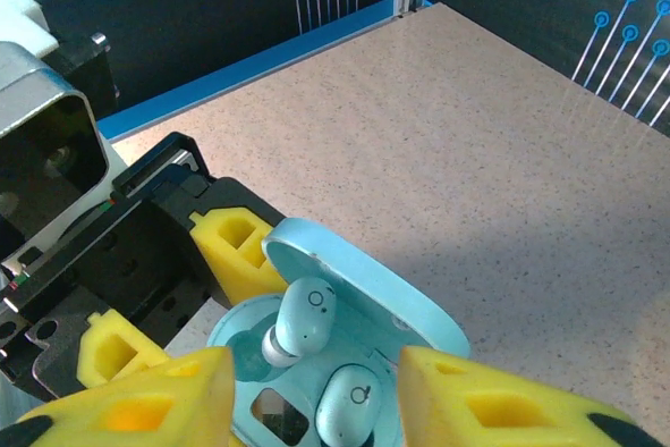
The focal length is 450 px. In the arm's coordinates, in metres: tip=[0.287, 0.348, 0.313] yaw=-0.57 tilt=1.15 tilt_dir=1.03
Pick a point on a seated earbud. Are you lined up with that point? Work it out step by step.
Seated earbud: at (347, 407)
Where the gripper would land, going straight down: (327, 427)
Gap right in the picture ≈ 0.006 m
Gap up in the picture ≈ 0.005 m
Picture right, in the arm's axes = (cos(yaw), sin(yaw)) = (cos(-0.57), sin(-0.57)) = (0.842, -0.540)
Picture up, in the arm's axes = (-sin(yaw), cos(yaw)) = (0.540, 0.842)
Move = gap right × picture right + gap up × picture up = 0.006 × (0.842, -0.540) + 0.005 × (0.540, 0.842) = (0.008, 0.001) m
Target = tip + move = (0.287, 0.348) + (0.008, 0.001) = (0.295, 0.349) m
Length of the move = √(0.008² + 0.001²) = 0.008 m
Lined up (within 0.02 m)? 0.008 < 0.02, so yes
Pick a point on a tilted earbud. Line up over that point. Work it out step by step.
Tilted earbud: at (306, 322)
Where the gripper would land, going straight down: (327, 427)
Gap right in the picture ≈ -0.003 m
Gap up in the picture ≈ 0.018 m
Picture right, in the arm's axes = (cos(yaw), sin(yaw)) = (cos(-0.57), sin(-0.57)) = (0.842, -0.540)
Picture up, in the arm's axes = (-sin(yaw), cos(yaw)) = (0.540, 0.842)
Move = gap right × picture right + gap up × picture up = -0.003 × (0.842, -0.540) + 0.018 × (0.540, 0.842) = (0.007, 0.017) m
Target = tip + move = (0.287, 0.348) + (0.007, 0.017) = (0.294, 0.365) m
Length of the move = √(0.007² + 0.017²) = 0.018 m
Lined up to begin with (within 0.02 m)? 0.018 < 0.02, so yes
